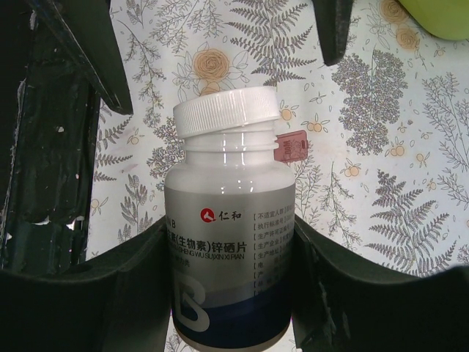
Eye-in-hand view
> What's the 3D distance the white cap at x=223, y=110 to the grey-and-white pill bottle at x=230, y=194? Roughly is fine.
26 millimetres.
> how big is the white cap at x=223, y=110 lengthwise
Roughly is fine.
35 millimetres.
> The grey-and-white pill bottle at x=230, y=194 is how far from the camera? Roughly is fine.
90 millimetres.
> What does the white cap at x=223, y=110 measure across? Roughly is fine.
11 millimetres.
